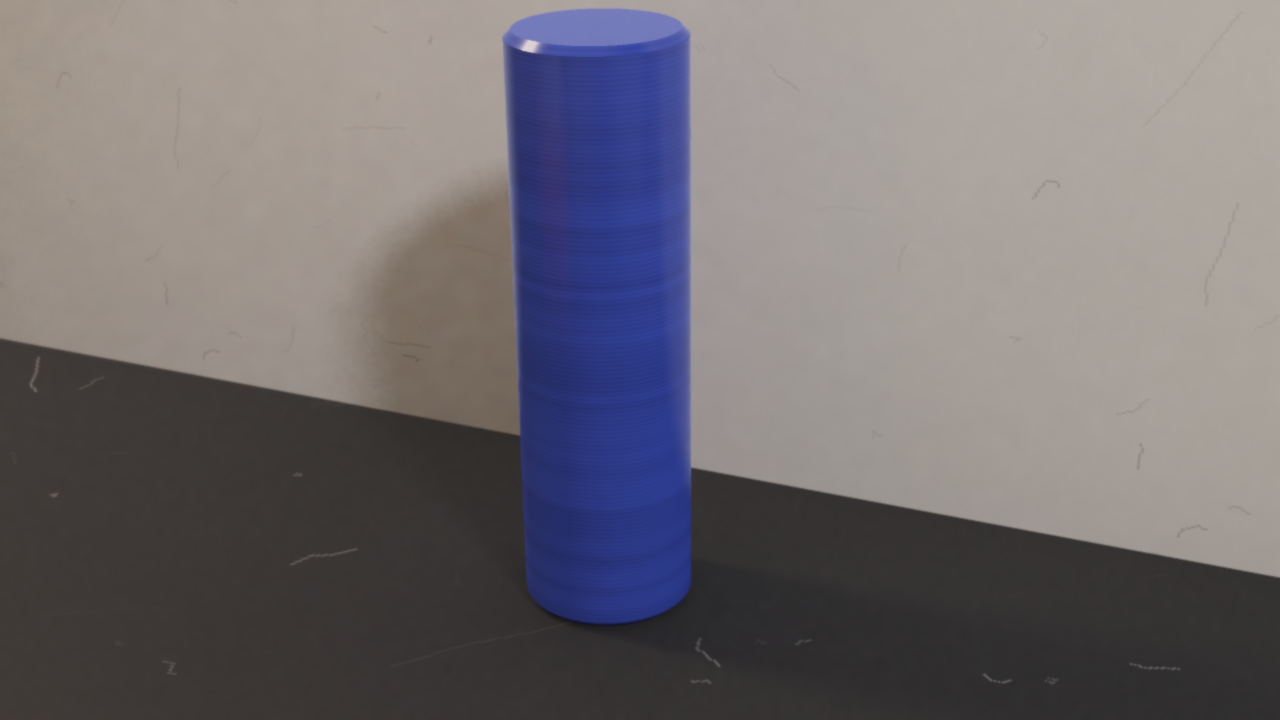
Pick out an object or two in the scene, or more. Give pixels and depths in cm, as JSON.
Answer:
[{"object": "cylinder", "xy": [602, 307], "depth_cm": 23.4}]

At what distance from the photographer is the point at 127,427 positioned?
322 millimetres

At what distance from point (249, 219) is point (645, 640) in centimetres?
12.4

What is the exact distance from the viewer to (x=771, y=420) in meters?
0.293

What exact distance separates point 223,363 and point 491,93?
0.290 feet

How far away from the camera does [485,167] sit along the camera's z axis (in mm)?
298

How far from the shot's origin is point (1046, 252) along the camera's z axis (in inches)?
10.32

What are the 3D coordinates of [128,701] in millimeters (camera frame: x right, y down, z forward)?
(-72, 48, 240)

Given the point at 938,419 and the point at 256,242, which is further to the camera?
the point at 256,242

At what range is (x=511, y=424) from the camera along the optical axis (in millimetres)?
316

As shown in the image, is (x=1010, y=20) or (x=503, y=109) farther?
(x=503, y=109)

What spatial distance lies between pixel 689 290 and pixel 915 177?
0.046m

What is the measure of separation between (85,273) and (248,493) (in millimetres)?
78

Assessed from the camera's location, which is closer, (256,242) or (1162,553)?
(1162,553)

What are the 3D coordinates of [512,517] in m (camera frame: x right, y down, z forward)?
(-0.022, 0.027, 0.287)

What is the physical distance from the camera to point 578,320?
0.235 metres

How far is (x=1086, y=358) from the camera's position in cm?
26.6

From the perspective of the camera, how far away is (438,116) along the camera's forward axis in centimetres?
29.8
